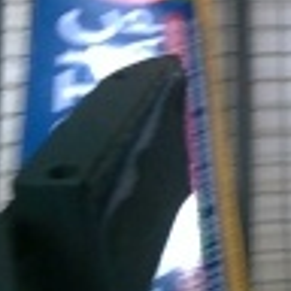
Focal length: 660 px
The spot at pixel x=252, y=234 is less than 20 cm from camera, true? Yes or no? no
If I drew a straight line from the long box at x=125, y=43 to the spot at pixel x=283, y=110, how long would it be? approximately 16.4 cm
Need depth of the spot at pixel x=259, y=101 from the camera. approximately 33.8 cm
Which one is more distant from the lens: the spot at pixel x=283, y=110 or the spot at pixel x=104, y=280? the spot at pixel x=283, y=110
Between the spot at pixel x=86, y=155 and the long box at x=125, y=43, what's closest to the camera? the spot at pixel x=86, y=155
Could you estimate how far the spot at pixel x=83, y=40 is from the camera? approximately 19.2 cm
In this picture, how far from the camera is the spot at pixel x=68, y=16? approximately 19.5 cm
